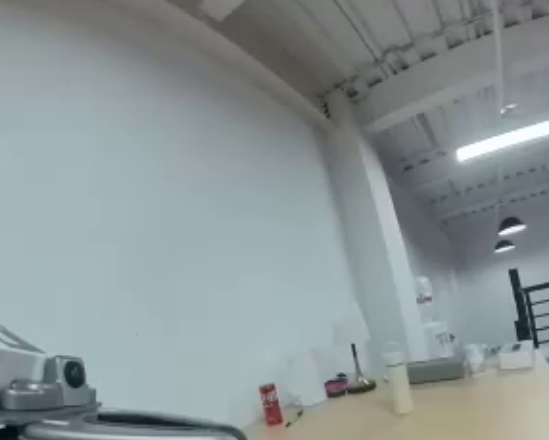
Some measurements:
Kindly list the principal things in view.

Red can, pale bottle-like container, small lamp, table, wall, pillar, ceiling lights, grey device

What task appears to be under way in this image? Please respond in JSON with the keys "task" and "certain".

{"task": "No specific task is evident; no object is visibly being manipulated", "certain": false}

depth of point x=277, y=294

~128.9 centimeters.

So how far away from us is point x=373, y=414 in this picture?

~69.8 centimeters.

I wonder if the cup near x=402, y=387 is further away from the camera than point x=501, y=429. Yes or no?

Yes.

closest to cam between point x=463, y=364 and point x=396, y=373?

Point x=396, y=373.

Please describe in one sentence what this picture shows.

The picture shows a tilted view of an indoor space with a large pale wall, an exposed ceiling with lights, and a light wooden table holding various items, with part of a grey device at the lower left.

